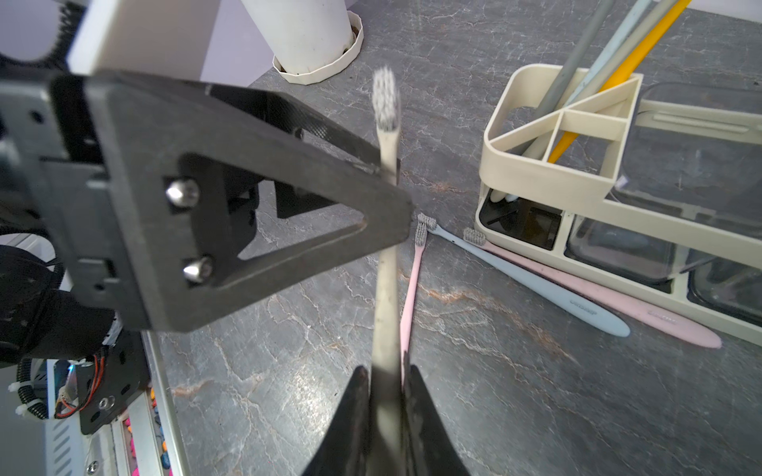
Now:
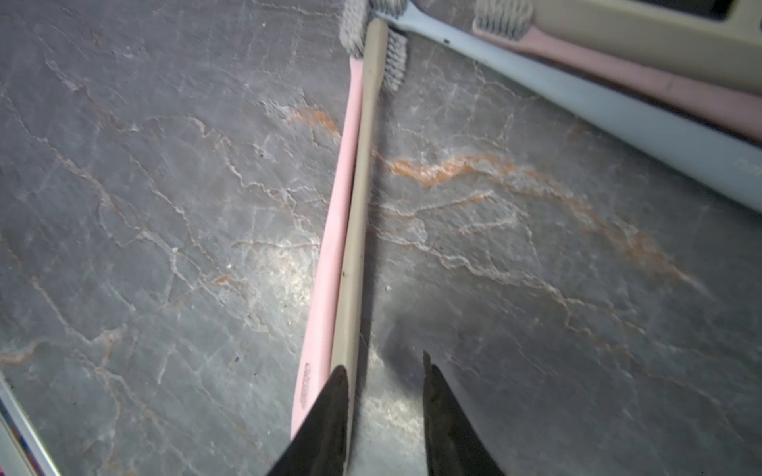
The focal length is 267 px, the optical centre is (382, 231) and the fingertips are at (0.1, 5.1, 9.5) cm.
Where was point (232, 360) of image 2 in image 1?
[333, 394]
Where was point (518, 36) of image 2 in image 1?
[481, 244]
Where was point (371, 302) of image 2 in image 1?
[415, 361]
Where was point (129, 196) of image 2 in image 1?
[288, 296]
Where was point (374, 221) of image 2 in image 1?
[419, 318]
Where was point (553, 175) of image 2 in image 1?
[502, 302]
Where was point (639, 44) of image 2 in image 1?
[527, 253]
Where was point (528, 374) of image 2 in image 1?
[499, 406]
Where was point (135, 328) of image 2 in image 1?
[275, 372]
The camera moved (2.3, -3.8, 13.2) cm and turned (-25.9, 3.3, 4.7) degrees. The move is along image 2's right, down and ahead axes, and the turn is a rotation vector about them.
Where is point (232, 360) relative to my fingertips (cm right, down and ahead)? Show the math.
Match in image 1: (333, 394)
Lens distortion: small
Corrected for the turn = (333, 394) rotated by (25.9, -3.3, -4.7) degrees = (332, 261)
Shift in x = 332 − 232 = 100 px
Pixels from centre = 332 − 382 = -50 px
Depth = (focal length × move right − pixels from centre × move ahead) / shift = (267 × 2.3 − (-50) × 13.2) / 100 = (614.1 − (-660)) / 100 = 1274.1 / 100 = 12.7 cm
Right of the camera ≈ -7.2 cm
Down from the camera ≈ 5.7 cm
Offset = (right, down, depth) − fingertips = (-7.2, 5.7, 12.7) − (0.1, 5.1, 9.5) = (-7.3, 0.6, 3.2) cm
Would closing now pinch that exact spot? no
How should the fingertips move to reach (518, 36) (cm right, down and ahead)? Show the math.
Match in image 1: (481, 244)
Lens distortion: small, but non-square pixels can throw off triangulation
Depth by eye ≈ 9.9 cm
Right of the camera ≈ 5.0 cm
Down from the camera ≈ -6.8 cm
Offset = (right, down, depth) − fingertips = (5.0, -6.8, 9.9) − (0.1, 5.1, 9.5) = (4.9, -11.9, 0.4) cm
Would closing now pinch that exact spot? no
